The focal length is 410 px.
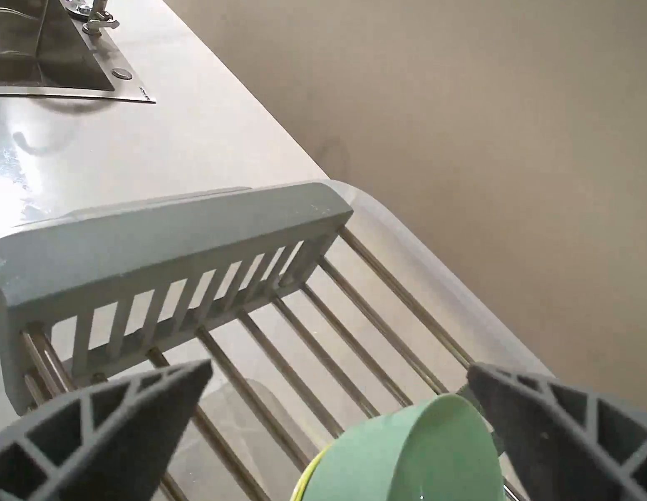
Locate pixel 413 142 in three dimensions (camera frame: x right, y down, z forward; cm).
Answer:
(21.8, -26.5, 97.5)

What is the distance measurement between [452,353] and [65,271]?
0.222 meters

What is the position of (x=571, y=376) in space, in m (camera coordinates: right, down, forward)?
(0.551, 0.281, 0.829)

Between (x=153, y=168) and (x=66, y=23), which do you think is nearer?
(x=153, y=168)

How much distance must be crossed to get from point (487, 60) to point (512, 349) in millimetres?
765

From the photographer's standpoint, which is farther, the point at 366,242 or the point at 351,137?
the point at 351,137

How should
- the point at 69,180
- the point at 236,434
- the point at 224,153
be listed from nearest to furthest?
the point at 236,434 → the point at 69,180 → the point at 224,153

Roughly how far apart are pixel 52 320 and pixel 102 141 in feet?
1.690

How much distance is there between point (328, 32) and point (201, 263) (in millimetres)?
1055

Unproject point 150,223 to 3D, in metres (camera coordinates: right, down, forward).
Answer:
(-0.080, -0.012, 0.186)

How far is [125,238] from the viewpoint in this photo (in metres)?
0.172

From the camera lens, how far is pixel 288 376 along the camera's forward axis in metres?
0.264

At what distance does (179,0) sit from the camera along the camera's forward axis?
144.9 cm

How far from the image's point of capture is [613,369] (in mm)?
768

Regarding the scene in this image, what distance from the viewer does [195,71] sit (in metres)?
0.891

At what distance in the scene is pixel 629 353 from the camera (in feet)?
2.442

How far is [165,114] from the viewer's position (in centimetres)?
70.7

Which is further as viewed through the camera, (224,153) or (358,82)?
(358,82)

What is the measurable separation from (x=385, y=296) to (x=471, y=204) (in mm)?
705

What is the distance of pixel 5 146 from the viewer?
476mm

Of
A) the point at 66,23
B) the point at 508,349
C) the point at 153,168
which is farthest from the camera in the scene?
the point at 66,23

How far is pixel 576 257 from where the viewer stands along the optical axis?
30.80 inches

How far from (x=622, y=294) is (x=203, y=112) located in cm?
90.5
